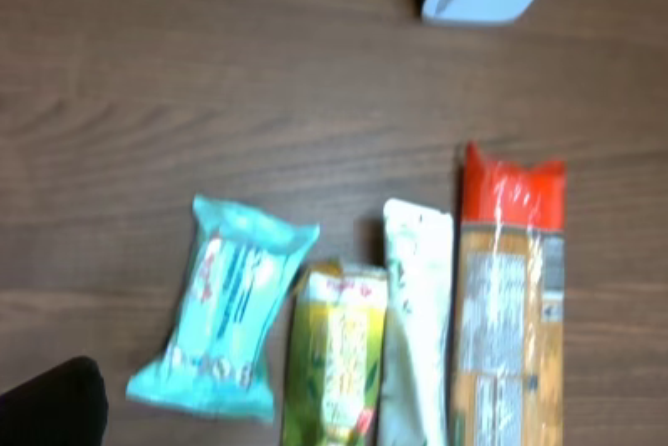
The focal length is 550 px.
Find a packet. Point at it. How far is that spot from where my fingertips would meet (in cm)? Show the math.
Where the fingertips would meet: at (376, 388), depth: about 9.5 cm
Packet: at (206, 379), depth: about 32.2 cm
Ahead = object depth - fingertip depth = 32.2 - 9.5 = 22.7 cm
Right of the fingertips: about -10.3 cm
Down from the fingertips: about 7.6 cm
Distance = sqrt(ahead^2 + right^2 + down^2) = sqrt(22.7^2 + (-10.3)^2 + 7.6^2) = 26.1 cm
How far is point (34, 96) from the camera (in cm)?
35.0
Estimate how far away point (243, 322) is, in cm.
33.2
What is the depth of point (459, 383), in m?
0.369
